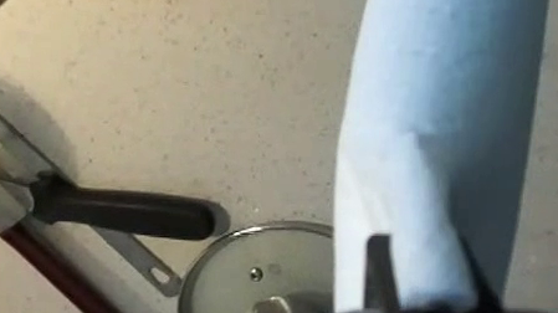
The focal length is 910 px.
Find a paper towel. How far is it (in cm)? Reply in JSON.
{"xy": [430, 172], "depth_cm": 16.7}
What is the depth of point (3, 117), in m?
0.635
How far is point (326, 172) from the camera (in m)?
0.619
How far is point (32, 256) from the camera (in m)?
0.673
